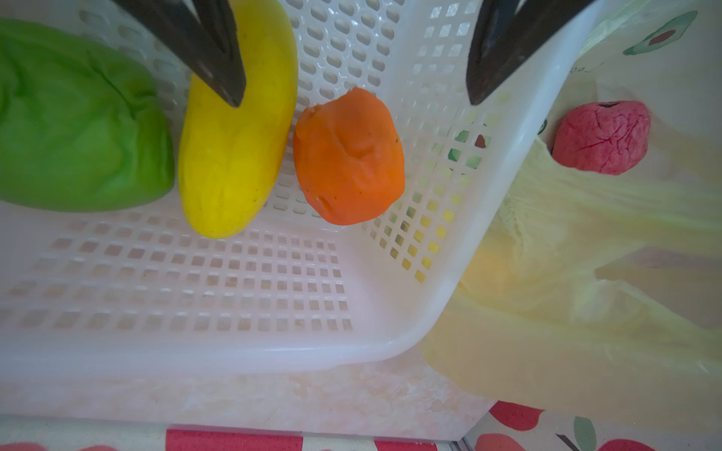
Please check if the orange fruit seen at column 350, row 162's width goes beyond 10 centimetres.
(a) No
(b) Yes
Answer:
a
